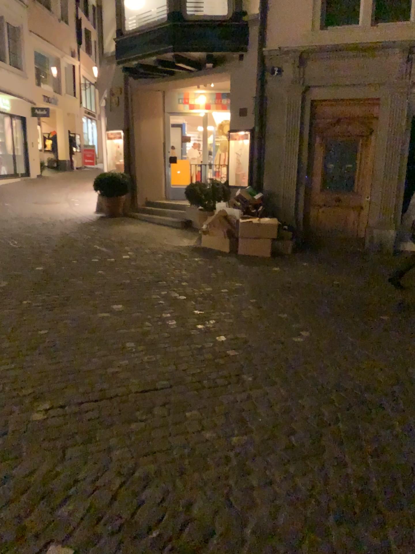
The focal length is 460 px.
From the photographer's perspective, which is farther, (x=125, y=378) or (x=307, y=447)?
(x=125, y=378)

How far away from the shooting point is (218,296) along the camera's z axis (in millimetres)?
4844

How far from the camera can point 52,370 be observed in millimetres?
3062

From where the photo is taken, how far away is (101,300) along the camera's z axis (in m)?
4.53

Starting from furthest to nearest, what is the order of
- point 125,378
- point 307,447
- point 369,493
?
point 125,378 → point 307,447 → point 369,493

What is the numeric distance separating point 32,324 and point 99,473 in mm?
2103

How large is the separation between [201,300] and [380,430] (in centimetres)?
247

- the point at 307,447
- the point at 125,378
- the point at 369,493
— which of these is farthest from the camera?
the point at 125,378

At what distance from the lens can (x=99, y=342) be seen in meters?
3.54

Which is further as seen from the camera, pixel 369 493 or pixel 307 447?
pixel 307 447

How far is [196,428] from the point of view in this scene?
2.45m

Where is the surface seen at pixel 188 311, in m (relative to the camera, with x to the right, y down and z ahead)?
(-0.17, 0.38, 4.32)

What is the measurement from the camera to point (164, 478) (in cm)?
205

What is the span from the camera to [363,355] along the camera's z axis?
3500 millimetres

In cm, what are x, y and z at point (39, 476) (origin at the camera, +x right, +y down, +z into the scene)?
(-75, 91, 205)

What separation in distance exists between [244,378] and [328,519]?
1.25m

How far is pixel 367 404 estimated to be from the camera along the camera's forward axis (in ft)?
8.98

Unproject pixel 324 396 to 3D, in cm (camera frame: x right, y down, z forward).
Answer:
(72, 77, 283)

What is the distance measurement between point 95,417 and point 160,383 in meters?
0.54

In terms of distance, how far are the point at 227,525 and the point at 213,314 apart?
2567 mm

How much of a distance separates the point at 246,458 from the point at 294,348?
148 centimetres

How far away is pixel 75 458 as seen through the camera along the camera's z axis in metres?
2.17
